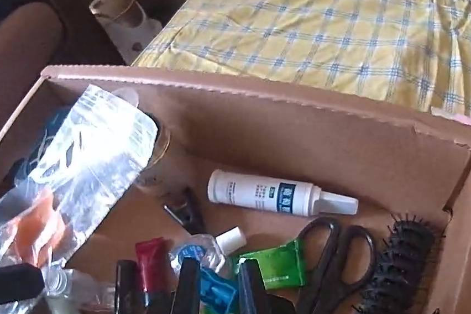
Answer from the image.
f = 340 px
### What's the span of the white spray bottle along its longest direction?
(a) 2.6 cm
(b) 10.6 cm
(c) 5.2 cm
b

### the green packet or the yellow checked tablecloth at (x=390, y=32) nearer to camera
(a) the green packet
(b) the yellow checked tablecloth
a

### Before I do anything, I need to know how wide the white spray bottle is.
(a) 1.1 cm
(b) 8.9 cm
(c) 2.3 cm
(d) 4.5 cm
c

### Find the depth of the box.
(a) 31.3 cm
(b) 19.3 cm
b

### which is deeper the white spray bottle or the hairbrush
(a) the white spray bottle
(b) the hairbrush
a

